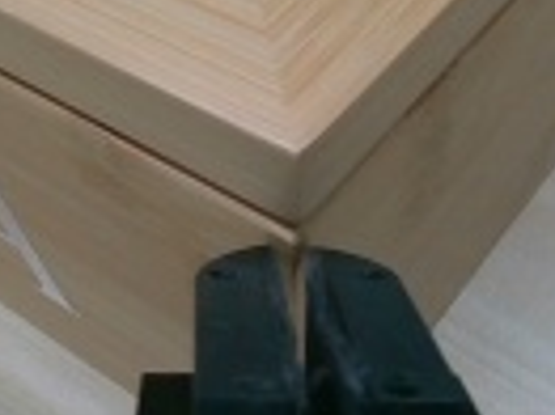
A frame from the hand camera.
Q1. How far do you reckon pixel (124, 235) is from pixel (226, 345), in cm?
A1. 4.2 centimeters

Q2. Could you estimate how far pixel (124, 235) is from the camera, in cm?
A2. 11.8 centimeters

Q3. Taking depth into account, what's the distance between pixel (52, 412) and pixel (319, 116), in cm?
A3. 9.9 centimeters

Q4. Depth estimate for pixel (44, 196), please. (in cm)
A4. 13.8 centimeters

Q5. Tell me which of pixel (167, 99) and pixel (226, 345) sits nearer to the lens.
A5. Pixel (226, 345)

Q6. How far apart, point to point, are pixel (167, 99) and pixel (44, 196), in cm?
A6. 4.4 centimeters

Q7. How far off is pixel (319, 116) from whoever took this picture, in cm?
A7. 9.9 centimeters

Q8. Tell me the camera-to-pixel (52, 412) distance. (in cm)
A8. 17.0 centimeters

